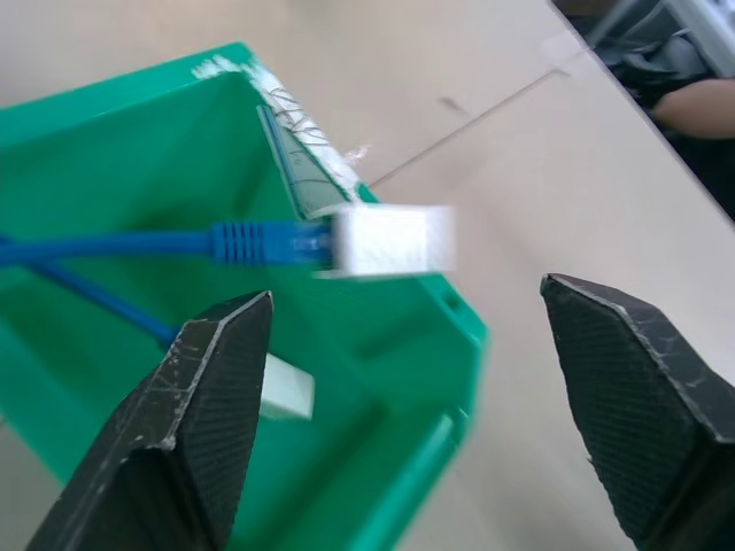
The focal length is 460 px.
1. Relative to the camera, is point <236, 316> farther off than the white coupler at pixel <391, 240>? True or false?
False
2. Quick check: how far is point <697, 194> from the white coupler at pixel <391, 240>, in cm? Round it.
Approx. 51 cm
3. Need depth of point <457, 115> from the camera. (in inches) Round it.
Approx. 14 in
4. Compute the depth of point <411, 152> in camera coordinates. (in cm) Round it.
Approx. 31 cm
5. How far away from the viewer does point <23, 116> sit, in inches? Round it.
Approx. 5 in
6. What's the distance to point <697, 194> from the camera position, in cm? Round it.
Approx. 49 cm
